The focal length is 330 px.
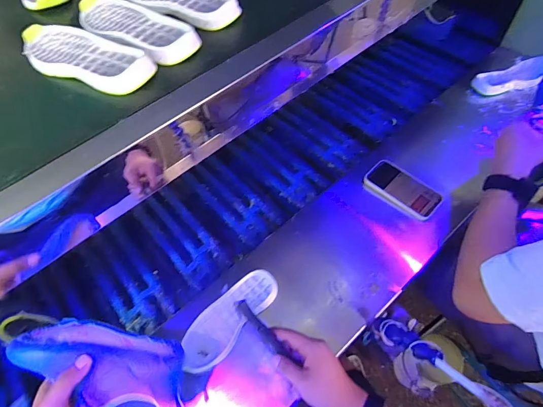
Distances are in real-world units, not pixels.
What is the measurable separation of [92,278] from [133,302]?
0.12 metres

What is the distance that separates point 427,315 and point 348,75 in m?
0.95

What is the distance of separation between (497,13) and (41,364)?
1.34m

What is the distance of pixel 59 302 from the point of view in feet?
2.23

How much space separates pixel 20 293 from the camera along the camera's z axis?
2.275 ft

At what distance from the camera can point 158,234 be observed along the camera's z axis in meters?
0.75

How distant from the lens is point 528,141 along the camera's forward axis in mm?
522

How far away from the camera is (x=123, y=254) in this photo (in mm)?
730

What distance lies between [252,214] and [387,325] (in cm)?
36.8

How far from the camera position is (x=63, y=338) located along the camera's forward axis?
40.8 cm

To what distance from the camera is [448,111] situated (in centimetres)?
83.5

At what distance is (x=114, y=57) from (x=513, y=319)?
65.5cm

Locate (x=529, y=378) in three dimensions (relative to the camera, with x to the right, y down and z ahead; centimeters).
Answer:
(44.7, 30.4, 57.0)

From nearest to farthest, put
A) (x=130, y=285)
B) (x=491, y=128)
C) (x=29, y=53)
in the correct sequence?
(x=29, y=53), (x=130, y=285), (x=491, y=128)

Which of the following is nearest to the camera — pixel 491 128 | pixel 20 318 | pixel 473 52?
pixel 20 318

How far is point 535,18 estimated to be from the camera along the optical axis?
34.97 inches

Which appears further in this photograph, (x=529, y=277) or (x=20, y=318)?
(x=20, y=318)

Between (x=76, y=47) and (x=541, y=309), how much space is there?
2.422 ft

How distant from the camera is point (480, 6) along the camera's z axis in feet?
3.34

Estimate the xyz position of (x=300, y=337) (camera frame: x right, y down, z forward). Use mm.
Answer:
(44, 203, 498)

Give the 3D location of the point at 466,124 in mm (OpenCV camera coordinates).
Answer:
(479, -196, 809)

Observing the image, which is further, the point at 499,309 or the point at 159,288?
the point at 159,288

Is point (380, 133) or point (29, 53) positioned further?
point (380, 133)
